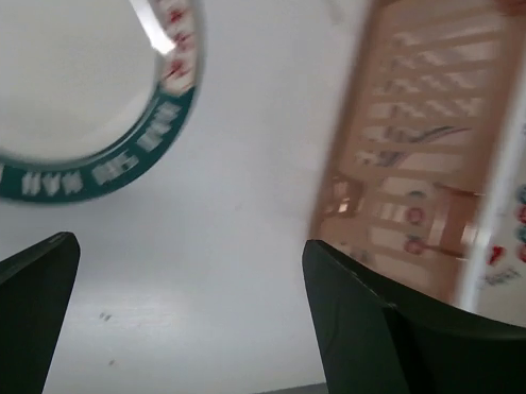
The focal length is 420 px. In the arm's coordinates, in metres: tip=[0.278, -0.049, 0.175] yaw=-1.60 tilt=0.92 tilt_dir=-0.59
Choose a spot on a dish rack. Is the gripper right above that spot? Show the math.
Dish rack: at (446, 82)
Spot straight below the gripper: (69, 196)
Error right in the picture ≈ 0.264 m
Error up in the picture ≈ 0.083 m
Picture right, in the arm's axes = (cos(yaw), sin(yaw)) = (cos(-1.60), sin(-1.60)) = (-0.029, -1.000)
Picture up, in the arm's axes = (-sin(yaw), cos(yaw)) = (1.000, -0.029)
Move = error right × picture right + error up × picture up = 0.264 × (-0.029, -1.000) + 0.083 × (1.000, -0.029) = (0.075, -0.266) m
Goal = tip + move = (0.278, -0.049) + (0.075, -0.266) = (0.353, -0.315) m
Length of the move = √(0.075² + (-0.266)²) = 0.276 m
Lined up (within 0.02 m)? 0.276 ≥ 0.02, so no
